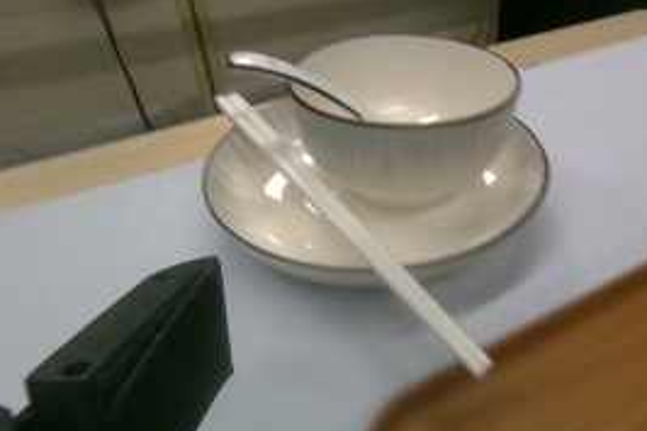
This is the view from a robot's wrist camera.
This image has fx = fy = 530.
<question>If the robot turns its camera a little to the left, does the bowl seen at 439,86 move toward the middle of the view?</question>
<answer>No.</answer>
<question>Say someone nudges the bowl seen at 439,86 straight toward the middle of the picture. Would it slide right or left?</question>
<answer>Left.</answer>
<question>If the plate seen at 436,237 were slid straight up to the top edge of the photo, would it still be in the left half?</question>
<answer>No.</answer>
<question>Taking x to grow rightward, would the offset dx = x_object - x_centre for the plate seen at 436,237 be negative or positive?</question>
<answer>Positive.</answer>
